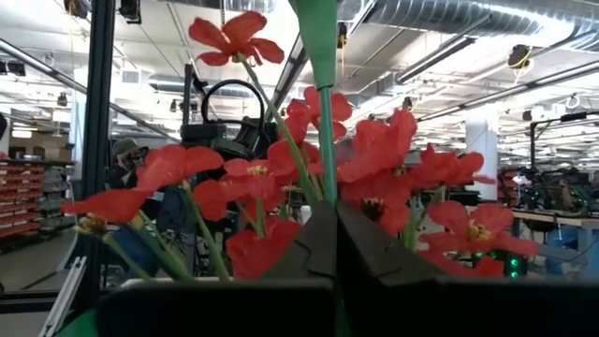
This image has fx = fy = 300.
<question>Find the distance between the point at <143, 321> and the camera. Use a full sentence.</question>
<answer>From where the picture was taken, the point at <143, 321> is about 0.03 m away.</answer>
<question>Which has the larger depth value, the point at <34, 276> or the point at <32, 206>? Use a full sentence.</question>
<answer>As for the point at <34, 276> and the point at <32, 206>, the farther away is the point at <32, 206>.</answer>
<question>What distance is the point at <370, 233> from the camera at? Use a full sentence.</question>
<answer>From the lens, the point at <370, 233> is about 0.08 m away.</answer>
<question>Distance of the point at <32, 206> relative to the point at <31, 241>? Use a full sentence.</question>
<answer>The point at <31, 241> and the point at <32, 206> are 0.50 m apart.</answer>
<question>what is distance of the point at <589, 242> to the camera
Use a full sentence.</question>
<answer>The depth at the point at <589, 242> is 2.64 m.</answer>
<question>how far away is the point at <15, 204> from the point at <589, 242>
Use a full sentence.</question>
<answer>The distance separating the point at <589, 242> and the point at <15, 204> is roughly 6.51 m.</answer>
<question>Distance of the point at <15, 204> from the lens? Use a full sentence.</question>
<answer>The distance from the camera to the point at <15, 204> is 4.03 m.</answer>
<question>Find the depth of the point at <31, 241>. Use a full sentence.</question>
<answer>The point at <31, 241> appears at a camera distance of 4.23 m.</answer>
